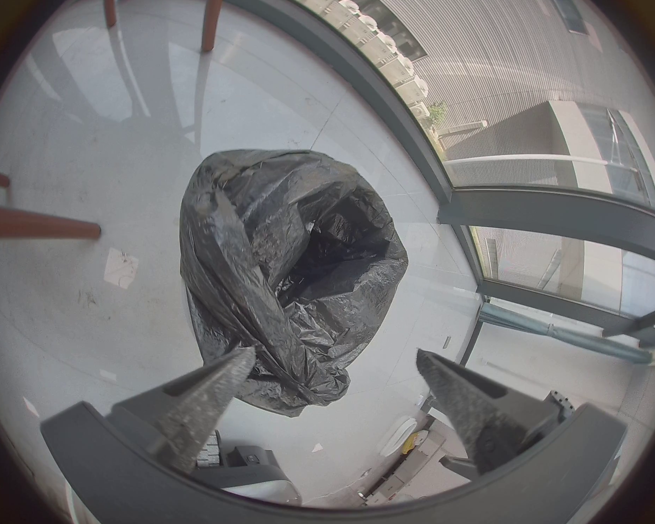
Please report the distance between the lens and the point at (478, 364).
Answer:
Estimated at 1929 millimeters.
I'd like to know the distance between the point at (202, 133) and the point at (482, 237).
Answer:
About 1442 millimeters apart.
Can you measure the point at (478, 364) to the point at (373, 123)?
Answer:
Somewhere around 3149 millimeters.
